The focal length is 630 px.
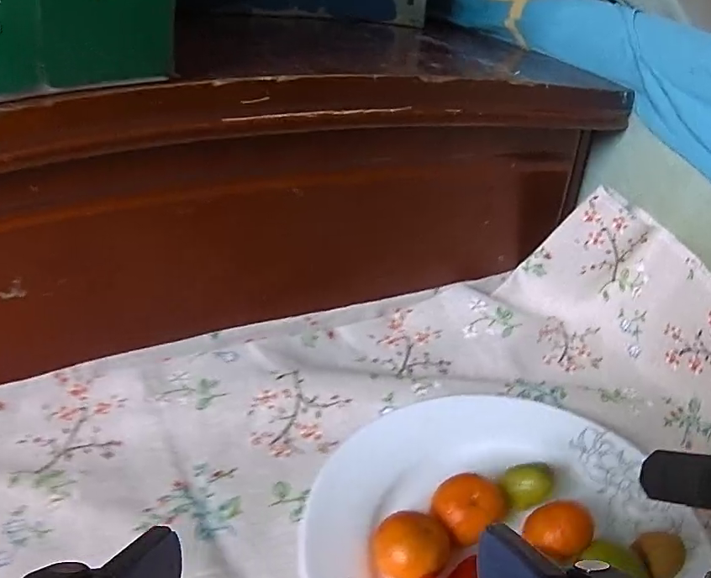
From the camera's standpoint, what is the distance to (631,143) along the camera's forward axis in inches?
16.27

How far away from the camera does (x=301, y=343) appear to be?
376mm

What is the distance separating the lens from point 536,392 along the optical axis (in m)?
0.36

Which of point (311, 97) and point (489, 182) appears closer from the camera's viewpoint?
point (311, 97)

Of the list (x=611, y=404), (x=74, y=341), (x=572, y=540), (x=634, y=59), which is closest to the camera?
(x=572, y=540)

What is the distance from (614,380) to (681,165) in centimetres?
15.3

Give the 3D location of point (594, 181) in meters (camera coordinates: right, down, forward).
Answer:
(0.181, -0.086, 0.450)

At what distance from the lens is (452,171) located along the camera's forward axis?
383 mm

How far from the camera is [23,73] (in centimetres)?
23.4

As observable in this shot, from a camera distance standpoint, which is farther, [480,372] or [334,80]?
[480,372]

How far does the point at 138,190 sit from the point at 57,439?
13.6cm

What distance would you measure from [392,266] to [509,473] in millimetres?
160

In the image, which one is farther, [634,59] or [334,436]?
[634,59]

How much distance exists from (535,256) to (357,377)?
17.2 cm

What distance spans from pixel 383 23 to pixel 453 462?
38.4cm

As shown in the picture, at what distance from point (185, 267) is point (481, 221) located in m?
0.20

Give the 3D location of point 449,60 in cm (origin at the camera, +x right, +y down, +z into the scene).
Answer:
(5.9, -14.6, 37.9)

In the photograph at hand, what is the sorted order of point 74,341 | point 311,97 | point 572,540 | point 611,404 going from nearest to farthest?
1. point 572,540
2. point 311,97
3. point 74,341
4. point 611,404

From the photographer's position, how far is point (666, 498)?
0.646 feet

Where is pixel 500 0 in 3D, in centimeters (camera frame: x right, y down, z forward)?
(12.8, -26.1, 50.9)

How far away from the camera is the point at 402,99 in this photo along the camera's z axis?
32.3cm

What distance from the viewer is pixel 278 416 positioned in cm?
32.7

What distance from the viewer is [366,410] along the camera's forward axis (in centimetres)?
33.5
